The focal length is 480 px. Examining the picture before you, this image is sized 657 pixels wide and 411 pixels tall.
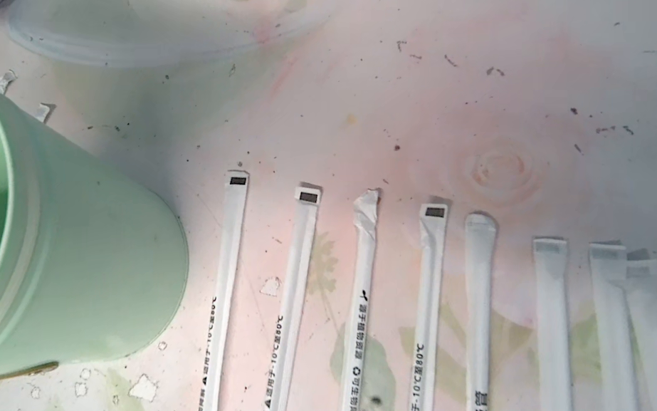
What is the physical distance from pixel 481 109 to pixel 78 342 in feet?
0.810

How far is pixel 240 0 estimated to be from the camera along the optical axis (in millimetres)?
326

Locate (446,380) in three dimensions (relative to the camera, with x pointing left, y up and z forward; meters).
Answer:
(-0.057, -0.083, 0.272)

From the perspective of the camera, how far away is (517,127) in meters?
0.298

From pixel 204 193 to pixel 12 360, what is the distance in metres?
0.153

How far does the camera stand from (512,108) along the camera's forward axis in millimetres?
300

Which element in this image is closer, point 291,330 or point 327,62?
point 291,330

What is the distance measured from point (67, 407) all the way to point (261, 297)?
13.6cm

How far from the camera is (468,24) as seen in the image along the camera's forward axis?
0.312 metres

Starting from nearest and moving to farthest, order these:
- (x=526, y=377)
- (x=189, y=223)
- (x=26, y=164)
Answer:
1. (x=26, y=164)
2. (x=526, y=377)
3. (x=189, y=223)

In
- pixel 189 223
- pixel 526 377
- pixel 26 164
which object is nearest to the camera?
pixel 26 164

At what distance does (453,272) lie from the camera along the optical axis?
0.283 metres

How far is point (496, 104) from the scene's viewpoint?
301 millimetres

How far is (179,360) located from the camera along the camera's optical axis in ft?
0.916

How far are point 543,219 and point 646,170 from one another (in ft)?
0.185

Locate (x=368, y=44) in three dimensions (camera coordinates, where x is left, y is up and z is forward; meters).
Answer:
(-0.023, 0.096, 0.314)

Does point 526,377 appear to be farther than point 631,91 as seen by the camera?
No

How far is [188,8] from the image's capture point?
328 millimetres

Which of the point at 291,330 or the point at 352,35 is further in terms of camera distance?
the point at 352,35

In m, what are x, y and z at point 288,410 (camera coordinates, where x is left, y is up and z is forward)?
(0.024, -0.104, 0.272)

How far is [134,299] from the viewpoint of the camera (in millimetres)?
229

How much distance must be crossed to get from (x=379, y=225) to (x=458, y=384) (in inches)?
3.32

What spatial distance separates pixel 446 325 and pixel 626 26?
189 mm
